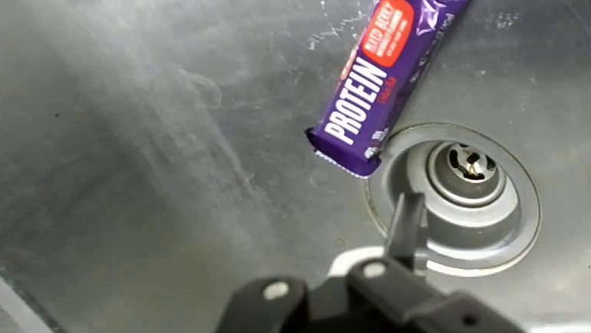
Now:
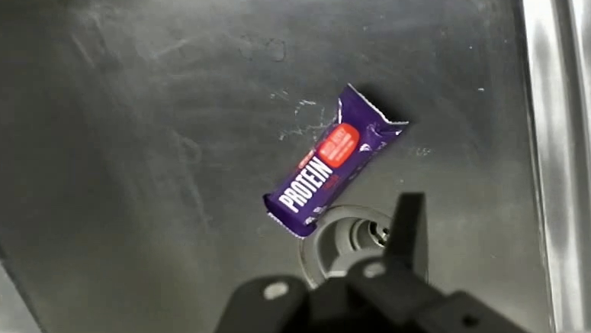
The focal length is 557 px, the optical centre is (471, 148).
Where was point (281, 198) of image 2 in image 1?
[328, 129]
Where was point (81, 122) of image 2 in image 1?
[61, 72]
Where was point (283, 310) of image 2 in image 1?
on the gripper
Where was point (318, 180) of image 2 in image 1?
[370, 92]
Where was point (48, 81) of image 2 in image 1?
[1, 19]
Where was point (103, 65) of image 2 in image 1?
out of view
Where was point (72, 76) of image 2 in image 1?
[36, 13]
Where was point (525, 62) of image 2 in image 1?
out of view
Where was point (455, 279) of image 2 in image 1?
[578, 200]
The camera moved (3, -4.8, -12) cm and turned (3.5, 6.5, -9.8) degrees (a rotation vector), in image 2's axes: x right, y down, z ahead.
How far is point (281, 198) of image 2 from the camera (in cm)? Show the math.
Match in image 1: (328, 129)
Lens distortion: small
Without the rotation = (328, 129) rotated by (-3.5, -6.5, 9.8) degrees = (262, 132)
Disparity in y = 132 - 198 = -66 px
Pixels from centre = 132 - 148 = -16 px
Depth = (focal length * move down - pixels from centre * move ahead) / disparity = (557 * (-4.8) - (-16) * (-12)) / (-66) = (-2673.6 - 192) / (-66) = -2865.6 / (-66) = 43.4 cm
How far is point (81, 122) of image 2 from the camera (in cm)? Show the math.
Match in image 1: (61, 72)
Lens distortion: small
Without the rotation = (61, 72) rotated by (-3.5, -6.5, 9.8) degrees = (-22, 21)
Disparity in x = -22 - 81 = -103 px
Pixels from centre = -22 - 471 = -493 px
Depth = (focal length * move right - pixels from centre * move ahead) / disparity = (557 * 3 - (-493) * (-12)) / (-103) = (1671 - 5916) / (-103) = -4245 / (-103) = 41.2 cm
